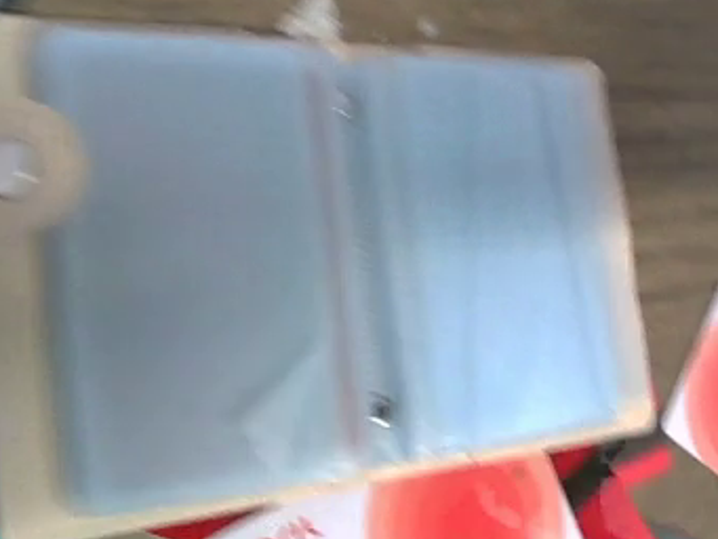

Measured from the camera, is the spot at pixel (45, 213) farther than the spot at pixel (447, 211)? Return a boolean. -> false
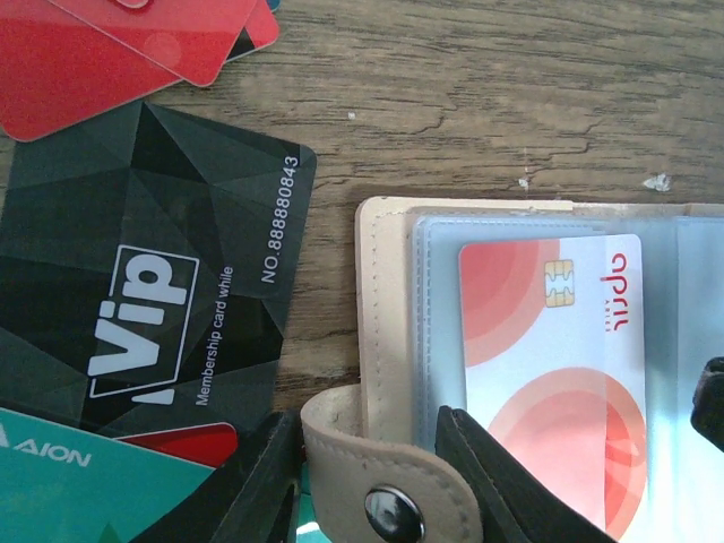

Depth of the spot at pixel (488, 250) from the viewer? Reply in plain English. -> Depth: 10.1 cm.
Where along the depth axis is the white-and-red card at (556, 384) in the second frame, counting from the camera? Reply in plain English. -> Close to 10.8 cm.
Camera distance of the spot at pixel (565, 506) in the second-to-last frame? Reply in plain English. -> I'd say 20.7 cm.
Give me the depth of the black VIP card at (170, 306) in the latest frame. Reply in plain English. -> Estimated at 8.8 cm.
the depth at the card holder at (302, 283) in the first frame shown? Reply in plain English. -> The card holder at (302, 283) in the first frame shown sits about 17.8 cm away.
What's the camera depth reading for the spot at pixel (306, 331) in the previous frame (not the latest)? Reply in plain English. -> Its depth is about 17.6 cm.
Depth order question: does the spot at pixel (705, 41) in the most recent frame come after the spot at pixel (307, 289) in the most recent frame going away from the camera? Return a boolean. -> true
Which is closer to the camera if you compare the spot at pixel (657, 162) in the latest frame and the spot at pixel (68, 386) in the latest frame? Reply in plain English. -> The spot at pixel (68, 386) in the latest frame is nearer the lens.
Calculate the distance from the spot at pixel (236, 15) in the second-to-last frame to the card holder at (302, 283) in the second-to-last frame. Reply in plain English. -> It's about 6.6 cm.
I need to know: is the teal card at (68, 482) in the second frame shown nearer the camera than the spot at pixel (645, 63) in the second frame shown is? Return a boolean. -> true
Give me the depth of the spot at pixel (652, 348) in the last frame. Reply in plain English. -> Maybe 11.8 cm.
